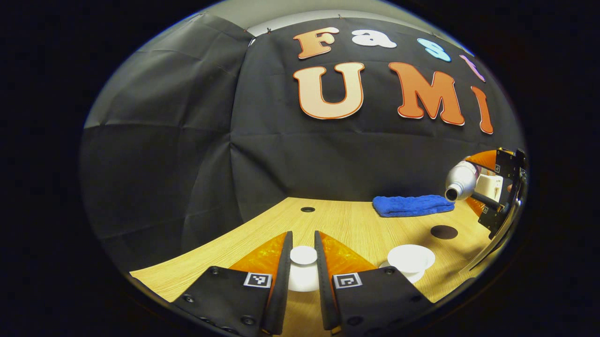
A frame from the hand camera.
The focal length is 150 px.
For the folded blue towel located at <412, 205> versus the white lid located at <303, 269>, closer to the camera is the white lid.
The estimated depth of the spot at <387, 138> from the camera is 54.2 centimetres.
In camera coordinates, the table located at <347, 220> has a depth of 49.2 centimetres.
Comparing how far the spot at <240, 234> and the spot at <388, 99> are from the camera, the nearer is the spot at <240, 234>.
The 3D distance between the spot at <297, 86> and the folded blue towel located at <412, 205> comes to 80.5 centimetres.
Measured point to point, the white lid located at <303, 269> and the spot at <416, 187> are 69.6 centimetres apart.
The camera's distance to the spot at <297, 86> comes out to 63.2 centimetres.
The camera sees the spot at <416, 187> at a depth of 53.6 centimetres.
